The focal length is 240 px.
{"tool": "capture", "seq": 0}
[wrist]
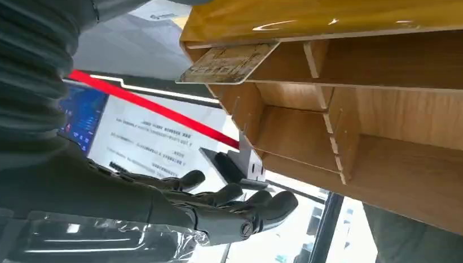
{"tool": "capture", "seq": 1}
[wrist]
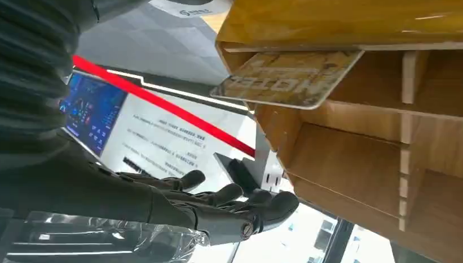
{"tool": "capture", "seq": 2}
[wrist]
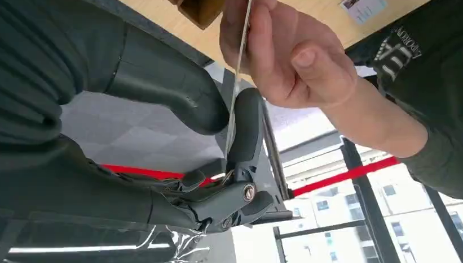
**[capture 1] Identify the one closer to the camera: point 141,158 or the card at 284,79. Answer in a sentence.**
That's the card at 284,79.

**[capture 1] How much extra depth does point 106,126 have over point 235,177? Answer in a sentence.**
Point 106,126 sits 151 inches further back.

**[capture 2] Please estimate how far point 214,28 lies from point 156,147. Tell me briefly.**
Approximately 97 inches.

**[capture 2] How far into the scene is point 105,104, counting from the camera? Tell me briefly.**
Depth: 73 inches.

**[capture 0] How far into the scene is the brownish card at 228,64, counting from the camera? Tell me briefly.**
Approximately 5 inches.

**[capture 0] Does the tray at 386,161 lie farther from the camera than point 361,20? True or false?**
True

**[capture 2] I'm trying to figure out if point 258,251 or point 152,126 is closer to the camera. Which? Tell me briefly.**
Closer: point 152,126

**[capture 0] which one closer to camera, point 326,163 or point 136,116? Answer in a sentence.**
I'd say point 326,163.

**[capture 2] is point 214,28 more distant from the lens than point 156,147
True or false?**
False

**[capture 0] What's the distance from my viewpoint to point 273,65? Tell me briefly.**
6 inches or so.

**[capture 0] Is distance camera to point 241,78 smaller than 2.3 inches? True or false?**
False

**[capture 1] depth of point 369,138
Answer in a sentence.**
The depth is 8 inches.

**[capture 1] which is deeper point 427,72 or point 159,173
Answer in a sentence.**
The more distant is point 159,173.

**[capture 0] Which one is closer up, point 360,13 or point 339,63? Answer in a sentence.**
Point 360,13 is in front.

